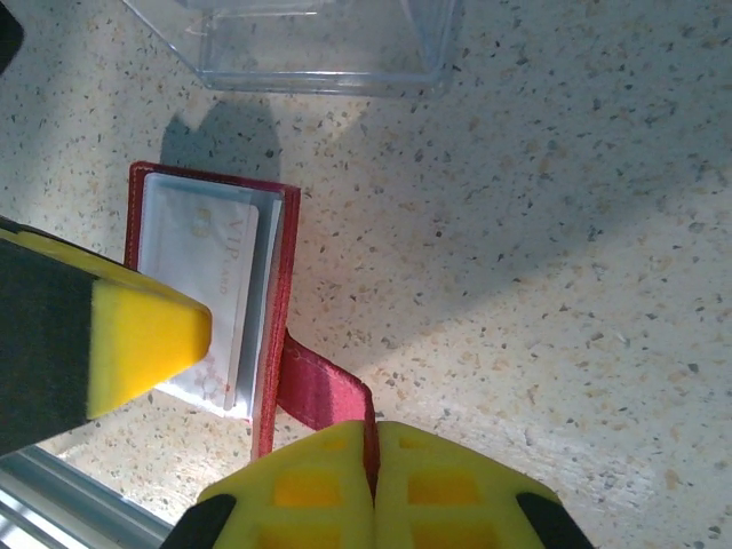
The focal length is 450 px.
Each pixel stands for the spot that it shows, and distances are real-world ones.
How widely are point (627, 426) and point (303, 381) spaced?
0.112 metres

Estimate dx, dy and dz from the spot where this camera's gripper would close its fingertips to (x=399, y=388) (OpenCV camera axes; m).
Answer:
(0.010, 0.006, 0.072)

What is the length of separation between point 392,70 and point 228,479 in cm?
13.7

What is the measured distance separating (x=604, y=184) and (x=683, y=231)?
0.081ft

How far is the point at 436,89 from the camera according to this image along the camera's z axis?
0.148 meters

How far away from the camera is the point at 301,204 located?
0.574 ft

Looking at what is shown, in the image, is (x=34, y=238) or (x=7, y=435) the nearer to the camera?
(x=7, y=435)

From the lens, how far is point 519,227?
0.142m

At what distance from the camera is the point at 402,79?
152 millimetres

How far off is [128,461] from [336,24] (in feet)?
0.767

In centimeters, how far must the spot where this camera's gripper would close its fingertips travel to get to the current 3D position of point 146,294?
7.3

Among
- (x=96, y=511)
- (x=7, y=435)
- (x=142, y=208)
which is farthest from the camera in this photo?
(x=96, y=511)

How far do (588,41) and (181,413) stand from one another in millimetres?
221

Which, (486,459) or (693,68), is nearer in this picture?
(486,459)

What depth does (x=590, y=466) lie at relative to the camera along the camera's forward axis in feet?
0.461

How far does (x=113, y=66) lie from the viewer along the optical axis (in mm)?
211

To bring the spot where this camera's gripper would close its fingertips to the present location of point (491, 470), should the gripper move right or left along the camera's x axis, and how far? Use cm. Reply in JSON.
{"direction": "right", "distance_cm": 1.8}

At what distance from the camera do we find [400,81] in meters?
0.152

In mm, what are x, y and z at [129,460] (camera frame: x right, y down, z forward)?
(-126, 96, 235)

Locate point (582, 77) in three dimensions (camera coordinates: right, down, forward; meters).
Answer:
(0.063, -0.059, 0.130)

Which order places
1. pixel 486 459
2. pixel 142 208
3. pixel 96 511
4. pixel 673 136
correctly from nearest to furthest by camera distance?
1. pixel 486 459
2. pixel 673 136
3. pixel 142 208
4. pixel 96 511

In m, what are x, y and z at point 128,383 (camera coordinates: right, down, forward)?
(-0.062, 0.027, 0.116)

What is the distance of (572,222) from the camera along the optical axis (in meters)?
0.136

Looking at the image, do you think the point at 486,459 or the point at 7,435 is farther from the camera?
the point at 7,435

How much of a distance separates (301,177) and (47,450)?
23.9 centimetres

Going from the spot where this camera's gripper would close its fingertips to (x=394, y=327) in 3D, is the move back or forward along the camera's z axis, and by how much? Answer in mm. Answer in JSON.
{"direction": "forward", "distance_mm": 71}

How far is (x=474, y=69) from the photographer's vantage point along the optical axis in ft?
0.468
